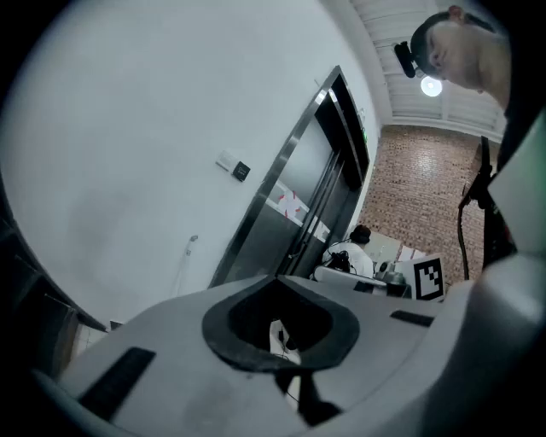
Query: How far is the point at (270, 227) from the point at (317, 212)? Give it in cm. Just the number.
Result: 82.6
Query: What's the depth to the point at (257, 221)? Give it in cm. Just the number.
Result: 113.9
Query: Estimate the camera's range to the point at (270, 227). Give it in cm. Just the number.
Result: 127.5
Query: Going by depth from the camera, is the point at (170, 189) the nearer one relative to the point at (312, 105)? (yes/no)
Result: Yes
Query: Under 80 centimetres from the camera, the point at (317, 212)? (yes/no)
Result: No
